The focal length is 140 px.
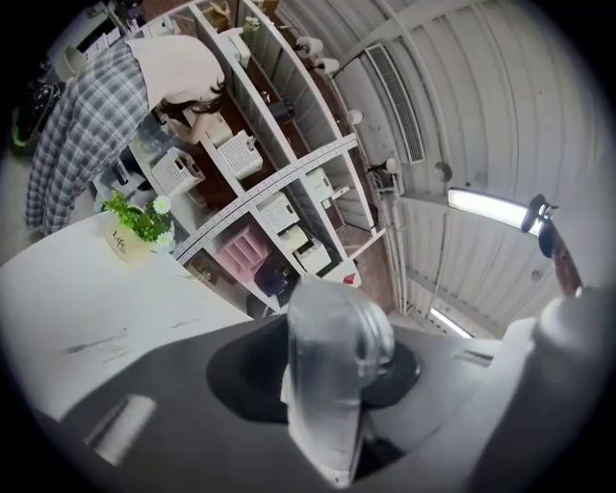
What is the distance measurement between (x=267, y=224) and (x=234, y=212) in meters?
0.24

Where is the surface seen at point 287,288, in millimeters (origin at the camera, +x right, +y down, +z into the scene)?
(-254, 467, 1533)

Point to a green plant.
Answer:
[141,217]

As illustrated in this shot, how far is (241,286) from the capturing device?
166.5 cm

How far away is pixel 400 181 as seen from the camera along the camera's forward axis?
163.1 centimetres

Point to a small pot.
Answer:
(124,246)

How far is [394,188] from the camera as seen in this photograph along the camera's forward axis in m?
1.63

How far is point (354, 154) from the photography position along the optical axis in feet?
5.72

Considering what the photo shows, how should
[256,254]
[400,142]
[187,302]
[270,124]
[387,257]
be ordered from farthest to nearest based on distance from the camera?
[387,257] → [400,142] → [256,254] → [270,124] → [187,302]

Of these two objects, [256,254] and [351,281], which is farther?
[351,281]

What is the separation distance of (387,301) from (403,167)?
354.3 cm

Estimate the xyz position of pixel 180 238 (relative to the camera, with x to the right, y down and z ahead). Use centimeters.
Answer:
(-95.0, -5.5, 84.7)

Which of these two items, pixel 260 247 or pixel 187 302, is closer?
pixel 187 302

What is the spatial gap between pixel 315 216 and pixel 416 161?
4.107ft

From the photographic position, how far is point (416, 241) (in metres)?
2.30

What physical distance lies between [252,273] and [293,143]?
1.42 m

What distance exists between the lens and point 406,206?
2.04 meters

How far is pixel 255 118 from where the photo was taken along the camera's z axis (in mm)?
927

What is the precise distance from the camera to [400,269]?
268.5 centimetres
